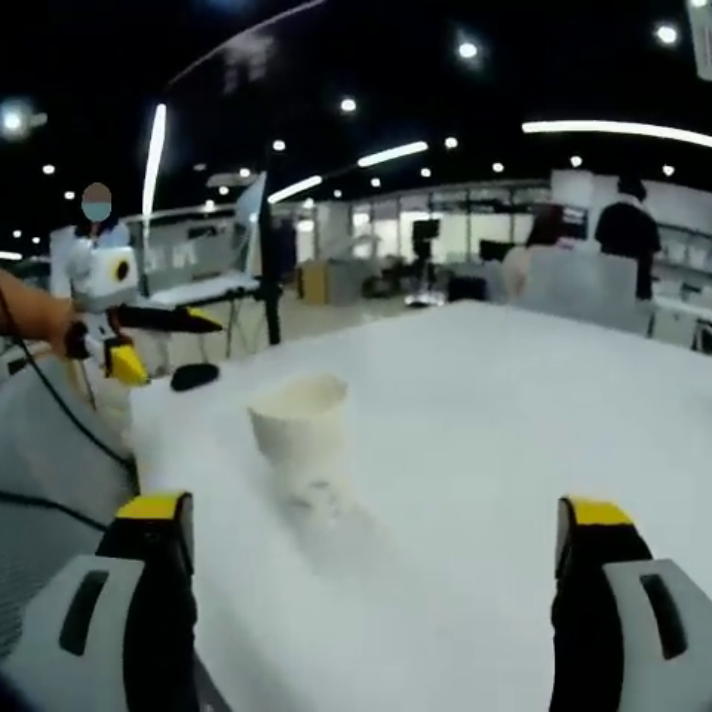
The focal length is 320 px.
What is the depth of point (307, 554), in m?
0.203
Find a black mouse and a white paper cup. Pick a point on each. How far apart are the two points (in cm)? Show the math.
Black mouse: pixel (189, 377), depth ≈ 49.0 cm
White paper cup: pixel (298, 419), depth ≈ 17.8 cm
Difference across the image ≈ 27.9 cm
Depth difference = 49.0 - 17.8 = 31.2 cm
Straight-line distance = √(difference across the image² + depth difference²) = √(27.9² + 31.2²) = 41.9 cm
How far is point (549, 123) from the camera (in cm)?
227.9
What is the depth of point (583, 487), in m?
0.241
